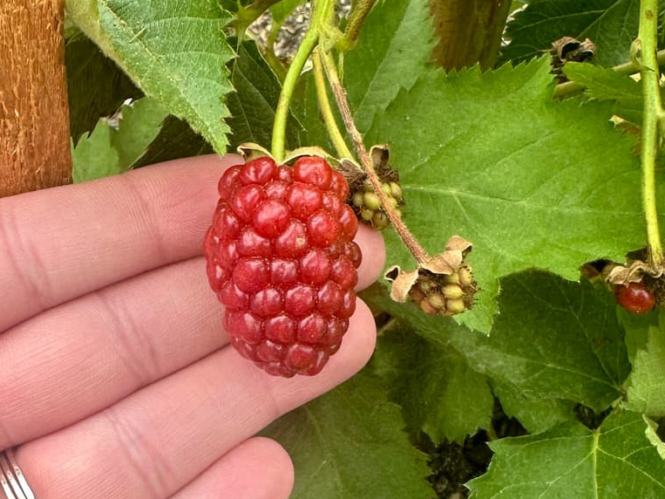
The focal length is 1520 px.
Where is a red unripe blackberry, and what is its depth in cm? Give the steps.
Location: (285, 261)
Opposite edges: (274, 160), (291, 376)
Apparent span = √((291 - 274)² + (376 - 160)²) = 217 px
Actual span ≈ 3.1 cm
Depth = focal length · actual span / apparent span = 1520 · 3.1 / 217 = 21.7 cm
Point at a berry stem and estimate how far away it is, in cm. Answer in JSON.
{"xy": [650, 104], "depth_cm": 23.2}
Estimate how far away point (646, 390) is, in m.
0.265
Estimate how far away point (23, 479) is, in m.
0.285
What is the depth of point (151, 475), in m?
0.289
